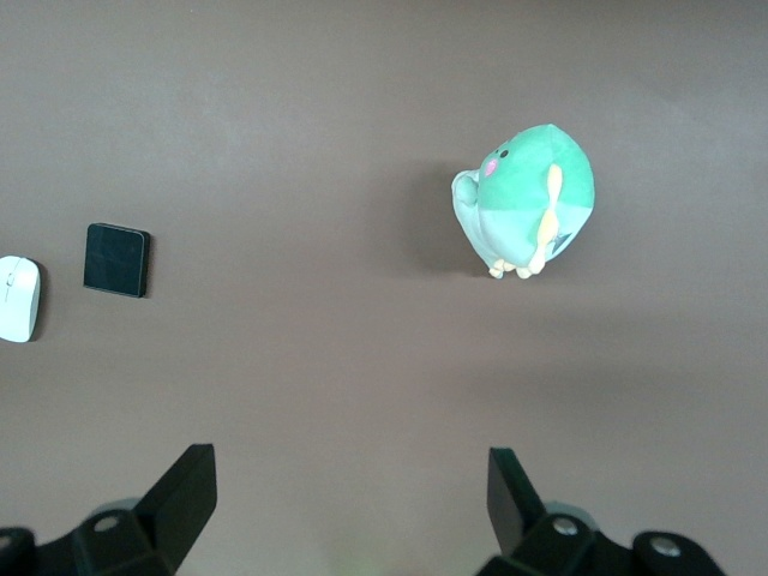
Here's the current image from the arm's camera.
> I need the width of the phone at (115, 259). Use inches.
3.1
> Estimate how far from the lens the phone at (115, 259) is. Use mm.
579
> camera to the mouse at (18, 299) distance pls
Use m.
0.586
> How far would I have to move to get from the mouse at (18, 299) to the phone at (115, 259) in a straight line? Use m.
0.138
